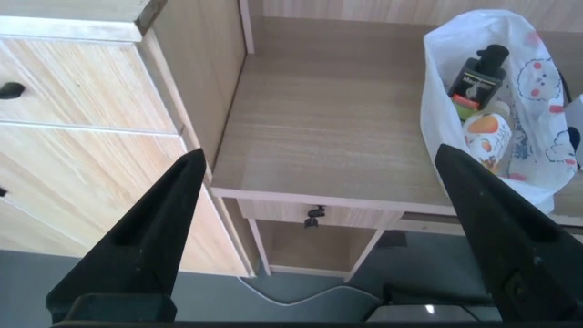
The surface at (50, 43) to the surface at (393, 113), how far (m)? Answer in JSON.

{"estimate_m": 0.48}

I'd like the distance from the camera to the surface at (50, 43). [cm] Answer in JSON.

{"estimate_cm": 27}

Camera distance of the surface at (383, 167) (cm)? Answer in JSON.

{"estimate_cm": 47}

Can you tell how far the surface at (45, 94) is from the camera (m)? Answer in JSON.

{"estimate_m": 0.33}

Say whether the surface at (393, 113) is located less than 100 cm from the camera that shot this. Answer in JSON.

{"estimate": true}

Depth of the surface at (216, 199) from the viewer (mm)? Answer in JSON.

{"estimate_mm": 514}

